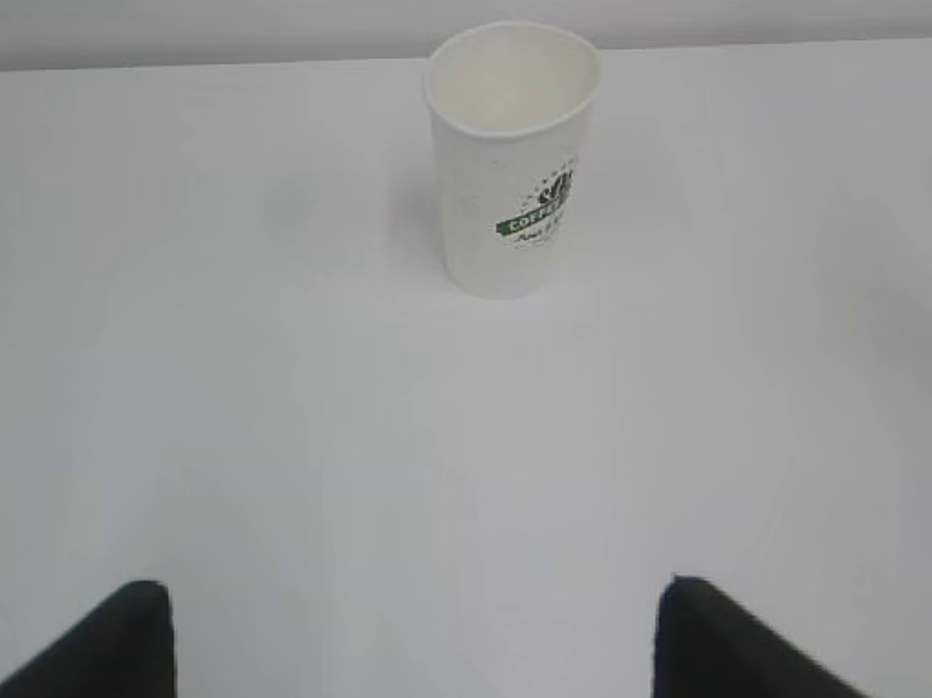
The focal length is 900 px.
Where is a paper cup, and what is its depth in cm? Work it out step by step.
Position in the image: (509, 83)
Opposite edges: (435, 140), (571, 175)
Size in pixels = √((571 - 435)² + (175 - 140)²) = 140 px
Physical size ≈ 6.8 cm
Distance = focal length · physical size / size in pixels = 900 · 6.8 / 140 = 43.7 cm
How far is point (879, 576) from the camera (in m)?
0.379
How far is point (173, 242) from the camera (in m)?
0.521
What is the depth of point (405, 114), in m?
0.591
